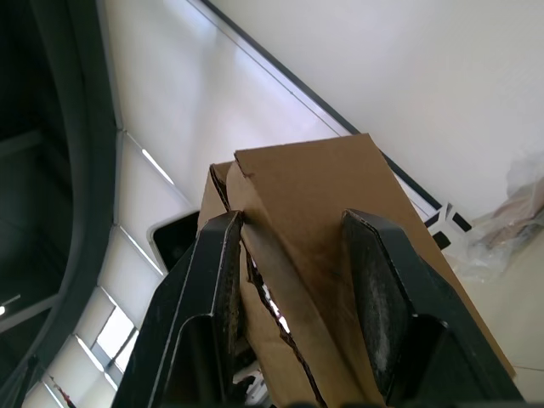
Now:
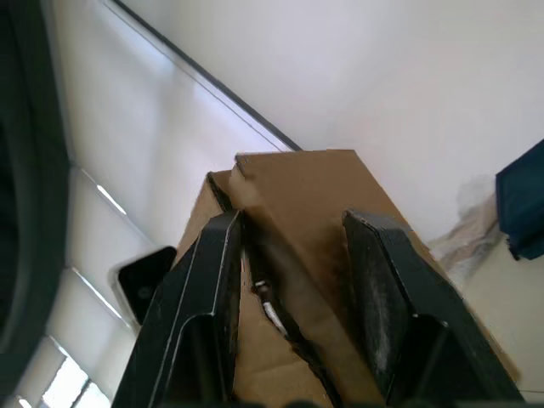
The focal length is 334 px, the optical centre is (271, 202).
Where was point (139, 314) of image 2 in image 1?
hidden
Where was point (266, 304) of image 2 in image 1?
moved
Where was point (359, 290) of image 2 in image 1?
on the gripper
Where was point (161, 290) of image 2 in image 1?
on the gripper
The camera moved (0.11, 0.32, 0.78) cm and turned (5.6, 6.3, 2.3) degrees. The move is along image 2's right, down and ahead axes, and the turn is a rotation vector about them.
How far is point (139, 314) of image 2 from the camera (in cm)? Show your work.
In image 1: hidden, so can't triangulate
Depth by eye ~ 20.2 cm
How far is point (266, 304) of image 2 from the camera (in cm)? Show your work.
In image 1: it moved, so can't triangulate
Depth by eye ~ 9.9 cm
